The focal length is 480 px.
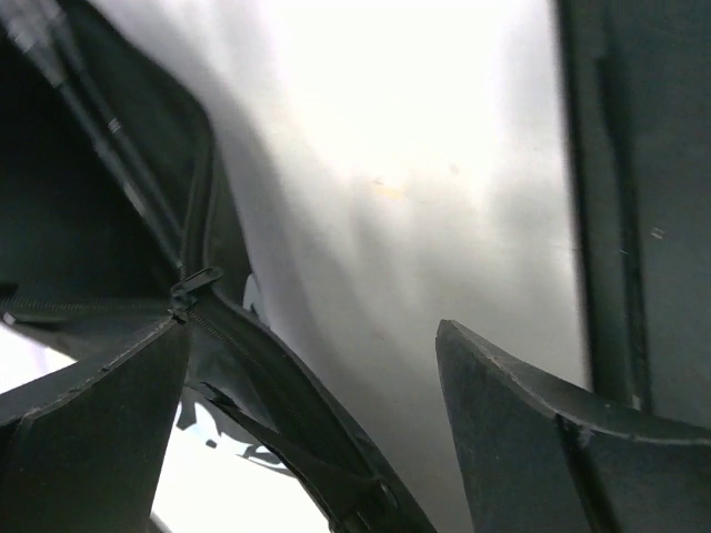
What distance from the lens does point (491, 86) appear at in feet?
0.823

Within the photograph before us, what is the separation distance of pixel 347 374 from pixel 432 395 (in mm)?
67

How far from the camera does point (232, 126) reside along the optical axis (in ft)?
1.175

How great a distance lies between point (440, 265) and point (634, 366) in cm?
11.1

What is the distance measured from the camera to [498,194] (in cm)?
26.2

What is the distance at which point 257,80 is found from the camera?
0.336 m

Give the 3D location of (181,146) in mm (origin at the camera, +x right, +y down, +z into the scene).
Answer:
(-110, -76, 297)

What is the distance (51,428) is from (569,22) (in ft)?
0.834

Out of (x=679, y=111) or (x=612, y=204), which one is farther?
(x=612, y=204)

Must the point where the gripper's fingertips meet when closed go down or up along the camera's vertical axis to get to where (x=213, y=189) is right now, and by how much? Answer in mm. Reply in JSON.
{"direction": "up", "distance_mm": 65}

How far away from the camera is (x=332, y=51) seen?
298 millimetres

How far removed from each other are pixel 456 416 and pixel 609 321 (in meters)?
0.155

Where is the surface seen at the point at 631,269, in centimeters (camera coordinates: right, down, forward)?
(13.1, 0.1, 23.6)

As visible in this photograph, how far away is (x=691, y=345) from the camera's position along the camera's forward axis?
22.8cm

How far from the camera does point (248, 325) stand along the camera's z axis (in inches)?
9.77

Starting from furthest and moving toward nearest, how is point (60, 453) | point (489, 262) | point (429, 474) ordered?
point (429, 474) > point (489, 262) > point (60, 453)

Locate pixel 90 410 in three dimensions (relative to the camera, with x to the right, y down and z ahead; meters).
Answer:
(-0.051, 0.028, 0.088)

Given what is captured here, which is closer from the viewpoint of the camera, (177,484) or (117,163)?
(117,163)

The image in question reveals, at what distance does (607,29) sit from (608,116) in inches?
1.47

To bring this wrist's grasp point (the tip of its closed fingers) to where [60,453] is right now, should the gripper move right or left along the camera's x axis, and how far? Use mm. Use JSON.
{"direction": "left", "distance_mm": 36}

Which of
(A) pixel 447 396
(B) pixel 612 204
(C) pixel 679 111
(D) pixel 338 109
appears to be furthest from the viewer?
(D) pixel 338 109

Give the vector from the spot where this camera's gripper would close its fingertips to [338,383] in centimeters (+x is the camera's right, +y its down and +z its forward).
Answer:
(0.1, 6.8, 20.6)

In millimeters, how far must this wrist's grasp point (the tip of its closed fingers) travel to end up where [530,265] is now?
156

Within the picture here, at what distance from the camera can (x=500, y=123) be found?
25.3 centimetres

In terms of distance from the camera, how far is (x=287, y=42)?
1.030ft

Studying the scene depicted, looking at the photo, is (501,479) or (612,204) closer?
(501,479)

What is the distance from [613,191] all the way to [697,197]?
3.2cm
